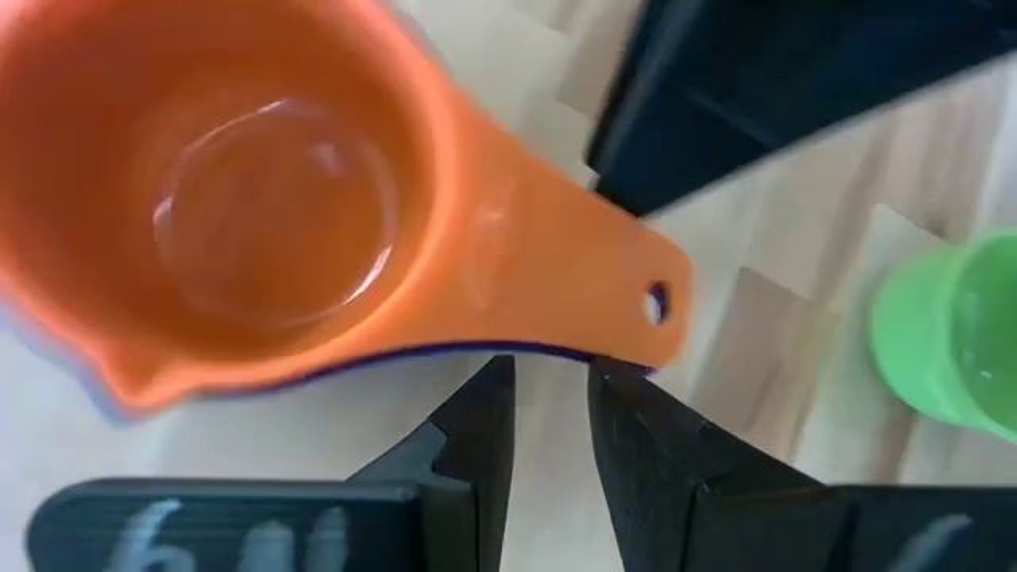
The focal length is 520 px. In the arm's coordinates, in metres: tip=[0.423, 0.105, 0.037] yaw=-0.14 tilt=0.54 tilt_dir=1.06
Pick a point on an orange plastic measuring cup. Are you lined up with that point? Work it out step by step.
Orange plastic measuring cup: pixel (280, 216)
Spot straight below the gripper: (514, 378)
Offset right in the image ≈ -0.065 m
Offset up in the image ≈ 0.041 m
Image right, in the arm's axes = (cos(yaw), sin(yaw)) = (cos(-0.14), sin(-0.14)) = (0.990, -0.140)
Image up, in the arm's axes = (-sin(yaw), cos(yaw)) = (0.140, 0.990)
Move = offset right × image right + offset up × image up = -0.065 × (0.990, -0.140) + 0.041 × (0.140, 0.990) = (-0.059, 0.050) m
Goal = tip + move = (0.423, 0.105) + (-0.059, 0.050) = (0.364, 0.155) m
Distance to move = √((-0.059)² + 0.050²) = 0.077 m
Lined up (within 0.02 m)? 0.077 ≥ 0.02, so no
